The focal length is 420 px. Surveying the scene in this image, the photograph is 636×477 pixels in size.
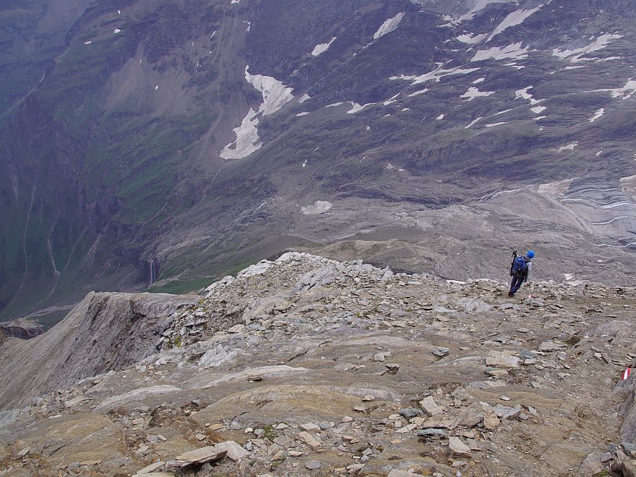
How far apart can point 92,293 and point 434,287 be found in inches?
1298

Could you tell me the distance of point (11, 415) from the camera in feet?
57.7

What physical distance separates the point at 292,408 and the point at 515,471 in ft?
17.6

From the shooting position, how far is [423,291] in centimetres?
2340

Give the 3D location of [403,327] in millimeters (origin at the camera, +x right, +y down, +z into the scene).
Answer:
(3724, 3886, 18253)

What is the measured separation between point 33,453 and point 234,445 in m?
5.70

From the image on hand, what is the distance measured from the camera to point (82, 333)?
120 ft

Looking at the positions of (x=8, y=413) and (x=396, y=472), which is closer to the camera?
(x=396, y=472)

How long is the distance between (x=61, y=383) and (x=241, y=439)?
30437 mm

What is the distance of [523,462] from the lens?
8077mm

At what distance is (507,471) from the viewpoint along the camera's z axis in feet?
25.5

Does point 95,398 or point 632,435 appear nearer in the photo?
point 632,435

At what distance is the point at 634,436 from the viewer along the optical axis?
8.57 metres

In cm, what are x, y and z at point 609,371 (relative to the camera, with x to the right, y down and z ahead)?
(862, 393, 1229)

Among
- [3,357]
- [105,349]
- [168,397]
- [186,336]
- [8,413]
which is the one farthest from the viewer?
[3,357]

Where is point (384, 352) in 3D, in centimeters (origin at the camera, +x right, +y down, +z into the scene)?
(240, 412, 1522)

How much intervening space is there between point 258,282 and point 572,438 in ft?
72.4

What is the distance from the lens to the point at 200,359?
18.0 meters

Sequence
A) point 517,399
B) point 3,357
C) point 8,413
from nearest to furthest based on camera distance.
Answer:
point 517,399 → point 8,413 → point 3,357

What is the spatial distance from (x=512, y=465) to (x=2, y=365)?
62590 millimetres

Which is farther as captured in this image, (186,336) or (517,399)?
(186,336)

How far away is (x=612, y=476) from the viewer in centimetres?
699

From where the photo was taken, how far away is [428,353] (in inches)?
585
